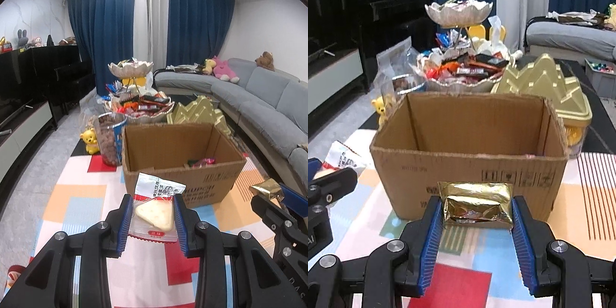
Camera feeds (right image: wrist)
The object referred to as the gold foil packet at (478, 205) is roughly 0.03 meters long.
